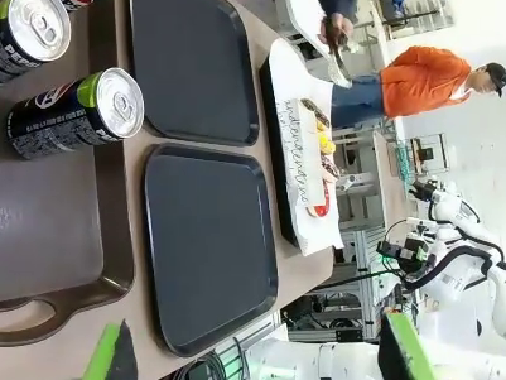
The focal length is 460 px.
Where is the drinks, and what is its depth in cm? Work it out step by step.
Location: (75, 114)
Edge pixels: (65, 86), (85, 145)
Apparent size = √((85 - 65)² + (145 - 86)²) = 62 px
Actual size ≈ 4.6 cm
Distance from the camera = focal length × actual size / apparent size = 460 × 4.6 / 62 = 34.1 cm
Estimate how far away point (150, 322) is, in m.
0.487
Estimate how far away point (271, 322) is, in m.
1.084
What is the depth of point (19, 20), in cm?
24.5
